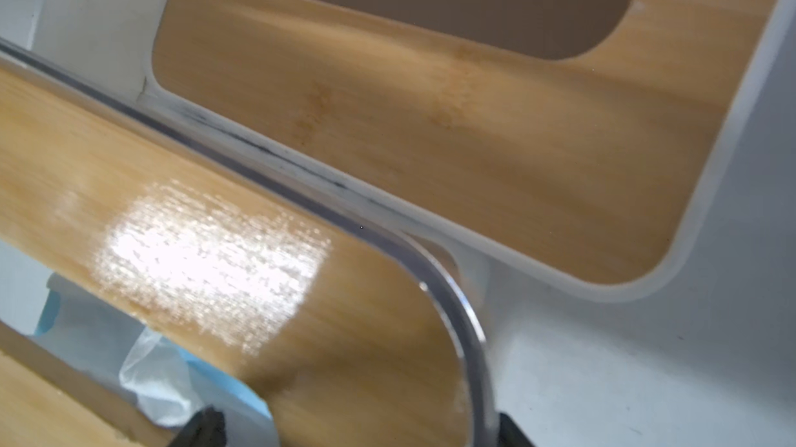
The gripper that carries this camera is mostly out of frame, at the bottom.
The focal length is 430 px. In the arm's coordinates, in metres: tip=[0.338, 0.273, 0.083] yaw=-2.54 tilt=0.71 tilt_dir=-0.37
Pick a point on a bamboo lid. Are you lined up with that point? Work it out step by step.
Bamboo lid: pixel (186, 232)
Going straight down, the gripper lands at: (341, 435)
Gap right in the picture ~ -0.030 m
Gap up in the picture ~ 0.041 m
Picture right, in the arm's axes = (cos(yaw), sin(yaw)) = (cos(-2.54), sin(-2.54)) = (-0.824, -0.566)
Picture up, in the arm's axes = (-sin(yaw), cos(yaw)) = (0.566, -0.824)
Move = gap right * picture right + gap up * picture up = -0.030 * (-0.824, -0.566) + 0.041 * (0.566, -0.824) = (0.048, -0.017) m
Goal = tip + move = (0.338, 0.273) + (0.048, -0.017) = (0.386, 0.256) m
Length of the move = sqrt(0.048**2 + (-0.017)**2) = 0.051 m
Lined up (within 0.02 m)? 0.051 >= 0.02, so no
